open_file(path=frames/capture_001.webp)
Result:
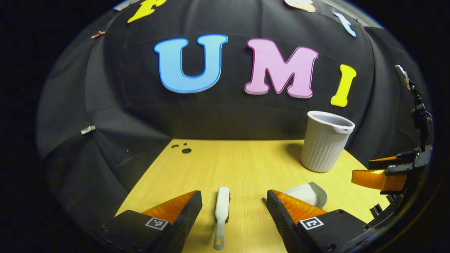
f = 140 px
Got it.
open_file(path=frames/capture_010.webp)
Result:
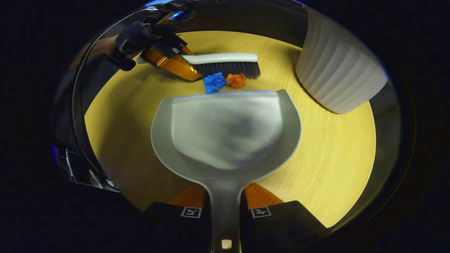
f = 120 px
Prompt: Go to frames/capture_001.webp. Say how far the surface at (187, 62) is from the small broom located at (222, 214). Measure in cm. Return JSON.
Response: {"estimate_cm": 65.3}

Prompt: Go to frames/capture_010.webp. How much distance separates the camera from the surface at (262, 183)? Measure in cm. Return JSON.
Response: {"estimate_cm": 14.7}

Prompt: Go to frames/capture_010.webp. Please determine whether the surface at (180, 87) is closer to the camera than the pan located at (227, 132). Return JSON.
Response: {"estimate": false}

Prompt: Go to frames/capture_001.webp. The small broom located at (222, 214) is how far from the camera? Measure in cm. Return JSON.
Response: {"estimate_cm": 28.9}

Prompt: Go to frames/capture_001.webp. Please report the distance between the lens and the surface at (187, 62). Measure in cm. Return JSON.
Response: {"estimate_cm": 51.2}

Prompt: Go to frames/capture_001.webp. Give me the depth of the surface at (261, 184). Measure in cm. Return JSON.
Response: {"estimate_cm": 45.1}

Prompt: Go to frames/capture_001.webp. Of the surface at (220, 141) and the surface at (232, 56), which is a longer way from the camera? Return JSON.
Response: {"estimate": "surface at (220, 141)"}

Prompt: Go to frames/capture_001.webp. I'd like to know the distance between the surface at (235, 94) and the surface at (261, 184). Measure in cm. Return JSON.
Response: {"estimate_cm": 46.9}

